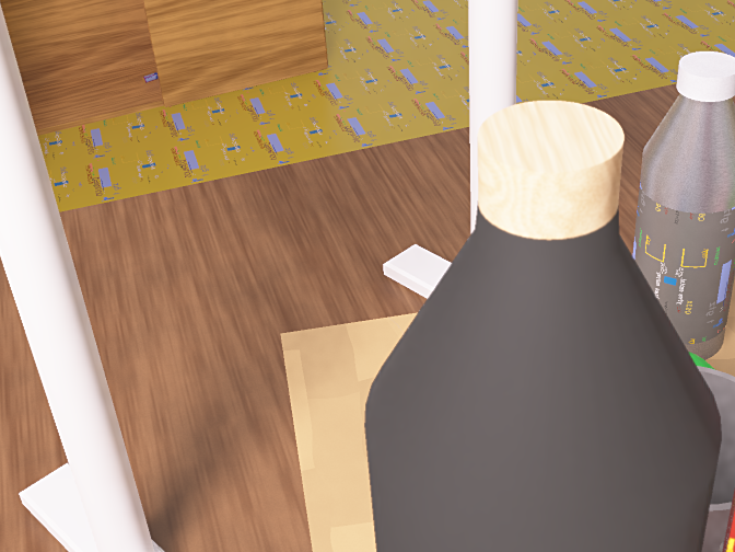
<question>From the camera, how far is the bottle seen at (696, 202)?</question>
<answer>21.9 inches.</answer>
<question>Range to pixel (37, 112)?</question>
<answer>90.3 inches.</answer>
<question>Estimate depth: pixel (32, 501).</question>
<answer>21.9 inches.</answer>
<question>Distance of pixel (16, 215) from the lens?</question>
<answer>15.3 inches.</answer>
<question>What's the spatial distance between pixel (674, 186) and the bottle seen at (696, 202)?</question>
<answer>0.5 inches.</answer>
